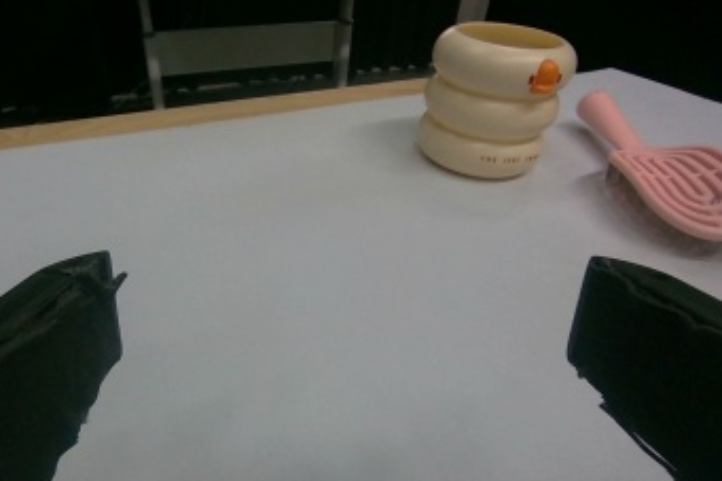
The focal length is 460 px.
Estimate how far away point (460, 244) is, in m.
0.300
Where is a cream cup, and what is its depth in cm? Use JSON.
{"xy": [496, 98], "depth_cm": 32.9}
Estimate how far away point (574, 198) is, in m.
0.355
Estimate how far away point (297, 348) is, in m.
0.227
